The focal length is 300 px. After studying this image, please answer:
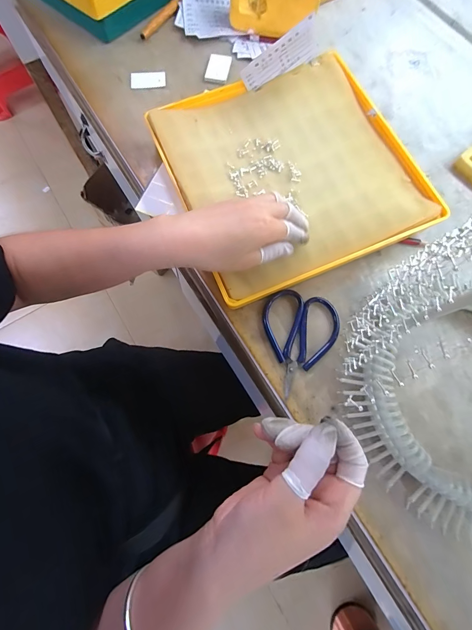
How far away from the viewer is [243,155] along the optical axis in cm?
36.2

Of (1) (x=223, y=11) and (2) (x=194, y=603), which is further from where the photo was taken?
(1) (x=223, y=11)

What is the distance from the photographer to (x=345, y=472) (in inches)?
8.50

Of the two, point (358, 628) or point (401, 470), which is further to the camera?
point (358, 628)

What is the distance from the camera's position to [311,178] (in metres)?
0.359

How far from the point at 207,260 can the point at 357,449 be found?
18.3 centimetres

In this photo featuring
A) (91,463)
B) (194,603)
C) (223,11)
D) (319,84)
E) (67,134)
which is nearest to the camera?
(194,603)

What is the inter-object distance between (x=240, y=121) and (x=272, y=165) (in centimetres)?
7.8

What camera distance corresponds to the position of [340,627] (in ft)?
2.945

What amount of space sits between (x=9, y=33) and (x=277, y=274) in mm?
835

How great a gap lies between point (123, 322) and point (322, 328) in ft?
3.137

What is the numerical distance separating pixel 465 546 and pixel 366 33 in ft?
2.244

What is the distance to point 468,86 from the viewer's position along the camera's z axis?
1.492 ft

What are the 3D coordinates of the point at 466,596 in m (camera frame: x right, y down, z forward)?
(0.204, 0.248, 0.300)

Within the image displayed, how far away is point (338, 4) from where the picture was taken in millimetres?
481

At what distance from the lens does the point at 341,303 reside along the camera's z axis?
0.359m

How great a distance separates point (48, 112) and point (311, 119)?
1.444m

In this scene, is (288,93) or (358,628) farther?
(358,628)

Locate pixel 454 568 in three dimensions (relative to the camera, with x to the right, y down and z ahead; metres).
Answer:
(0.194, 0.223, 0.298)

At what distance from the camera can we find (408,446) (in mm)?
286

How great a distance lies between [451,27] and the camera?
49.2 cm

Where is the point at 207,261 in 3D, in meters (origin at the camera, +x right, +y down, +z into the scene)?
(-0.026, -0.051, 0.267)

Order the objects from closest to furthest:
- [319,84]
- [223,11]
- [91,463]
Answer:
[91,463]
[319,84]
[223,11]
